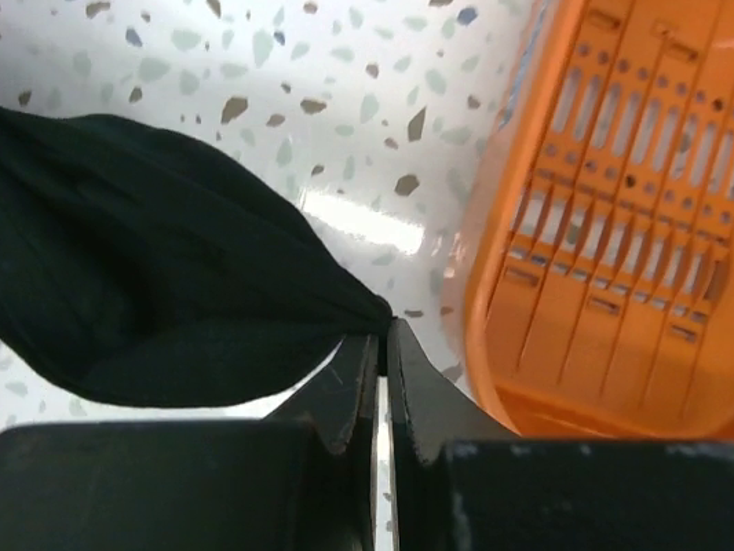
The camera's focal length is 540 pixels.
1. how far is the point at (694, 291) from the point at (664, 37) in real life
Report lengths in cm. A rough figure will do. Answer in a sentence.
In the real scene, the point at (664, 37) and the point at (694, 291) are separated by 19 cm, point to point.
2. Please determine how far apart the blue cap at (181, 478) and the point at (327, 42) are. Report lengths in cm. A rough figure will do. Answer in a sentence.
I don't see the blue cap anywhere in the frame.
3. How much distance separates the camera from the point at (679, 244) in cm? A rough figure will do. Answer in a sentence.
The camera sees the point at (679, 244) at a depth of 39 cm.
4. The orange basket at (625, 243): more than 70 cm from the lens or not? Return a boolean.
false
